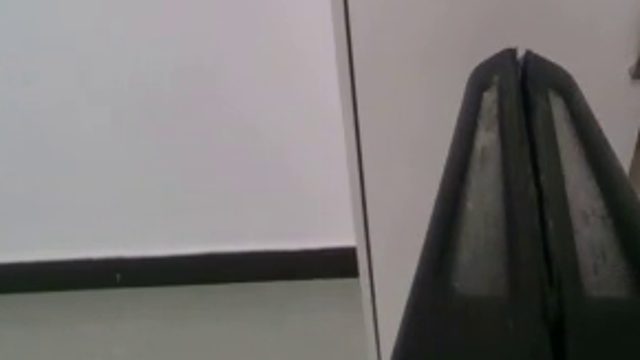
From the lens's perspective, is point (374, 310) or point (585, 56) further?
point (374, 310)

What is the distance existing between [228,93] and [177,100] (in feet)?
0.201

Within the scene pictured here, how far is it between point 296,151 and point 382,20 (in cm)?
47.6

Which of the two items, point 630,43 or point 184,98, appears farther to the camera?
point 184,98

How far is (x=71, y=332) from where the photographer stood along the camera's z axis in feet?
3.670

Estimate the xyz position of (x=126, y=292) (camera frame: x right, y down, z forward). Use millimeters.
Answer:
(-272, 159, 1144)

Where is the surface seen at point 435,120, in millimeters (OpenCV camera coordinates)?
(88, -45, 544)

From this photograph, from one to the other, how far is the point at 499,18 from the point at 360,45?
9.7cm

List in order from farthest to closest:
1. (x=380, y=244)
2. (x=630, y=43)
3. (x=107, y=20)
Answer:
(x=107, y=20)
(x=380, y=244)
(x=630, y=43)

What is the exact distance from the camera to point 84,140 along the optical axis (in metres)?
0.948

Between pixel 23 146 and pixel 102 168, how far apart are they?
92mm

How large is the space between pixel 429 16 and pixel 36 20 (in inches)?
20.27

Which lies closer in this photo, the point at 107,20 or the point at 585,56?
the point at 585,56

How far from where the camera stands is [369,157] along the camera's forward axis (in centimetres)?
57.1

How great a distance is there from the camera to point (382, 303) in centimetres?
71.8

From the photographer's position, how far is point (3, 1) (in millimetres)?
813

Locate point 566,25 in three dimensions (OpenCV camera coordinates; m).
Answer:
(0.171, -0.108, 0.480)

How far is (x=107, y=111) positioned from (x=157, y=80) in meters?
0.081

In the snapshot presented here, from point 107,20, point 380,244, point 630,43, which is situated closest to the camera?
point 630,43

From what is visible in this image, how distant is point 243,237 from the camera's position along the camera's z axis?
3.506 ft

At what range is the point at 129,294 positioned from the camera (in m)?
1.142

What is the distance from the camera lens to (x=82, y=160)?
974 mm

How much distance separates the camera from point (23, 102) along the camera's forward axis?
912 mm
